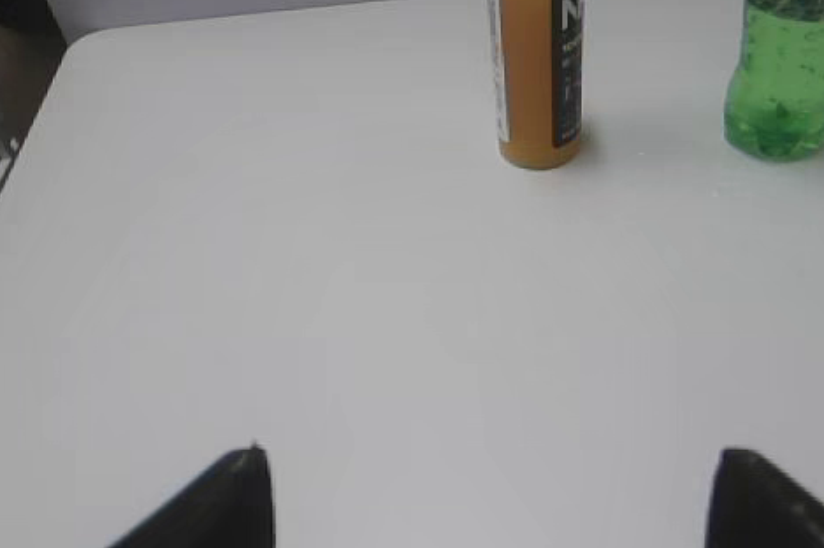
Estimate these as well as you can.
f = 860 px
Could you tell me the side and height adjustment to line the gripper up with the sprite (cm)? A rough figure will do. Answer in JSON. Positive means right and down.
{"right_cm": 15, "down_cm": -4}
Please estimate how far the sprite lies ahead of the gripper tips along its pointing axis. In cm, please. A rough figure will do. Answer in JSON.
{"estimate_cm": 33}
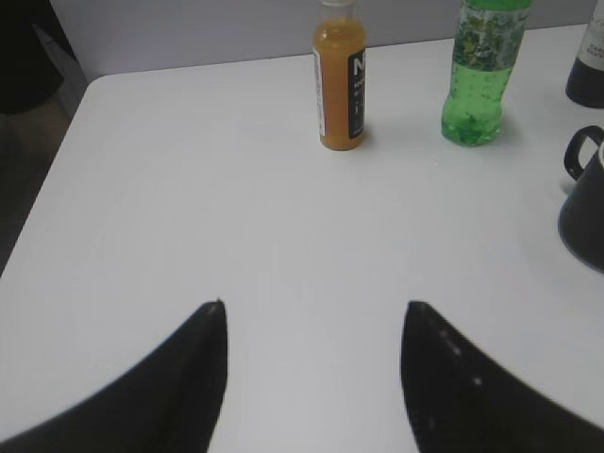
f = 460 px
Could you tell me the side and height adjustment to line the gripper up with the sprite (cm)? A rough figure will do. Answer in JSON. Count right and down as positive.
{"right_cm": 15, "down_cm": -4}
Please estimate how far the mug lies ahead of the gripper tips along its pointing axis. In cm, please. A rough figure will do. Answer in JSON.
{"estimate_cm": 22}
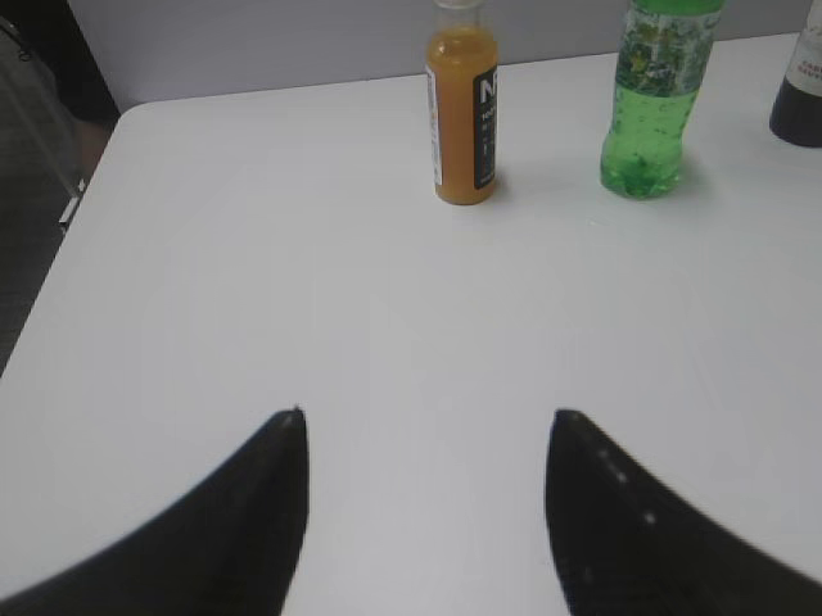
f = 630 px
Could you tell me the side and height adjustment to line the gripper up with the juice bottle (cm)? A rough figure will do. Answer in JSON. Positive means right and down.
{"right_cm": 3, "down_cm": -4}
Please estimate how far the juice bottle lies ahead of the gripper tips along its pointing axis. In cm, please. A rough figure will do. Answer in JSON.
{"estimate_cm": 34}
